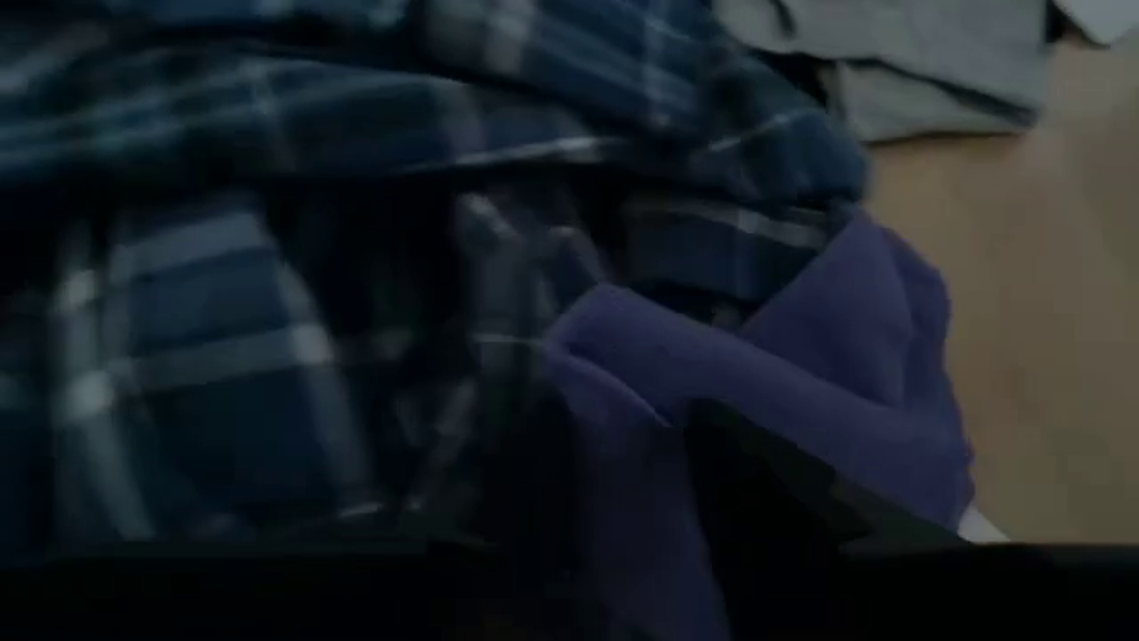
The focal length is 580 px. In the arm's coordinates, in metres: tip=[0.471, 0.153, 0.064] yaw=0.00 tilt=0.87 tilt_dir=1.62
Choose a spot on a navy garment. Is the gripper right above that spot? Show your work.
Navy garment: at (783, 357)
Where the gripper would land: (626, 423)
Offset right in the picture: about 0.031 m
Offset up in the picture: about 0.011 m
Picture right, in the arm's axes = (cos(yaw), sin(yaw)) = (cos(0.00), sin(0.00)) = (1.000, 0.000)
Picture up, in the arm's axes = (-sin(yaw), cos(yaw)) = (0.000, 1.000)
Move = offset right * picture right + offset up * picture up = 0.031 * (1.000, 0.000) + 0.011 * (0.000, 1.000) = (0.031, 0.011) m
Goal = tip + move = (0.471, 0.153) + (0.031, 0.011) = (0.502, 0.164) m
Distance to move = sqrt(0.031^2 + 0.011^2) = 0.033 m
Lined up (within 0.02 m)? 0.033 >= 0.02, so no
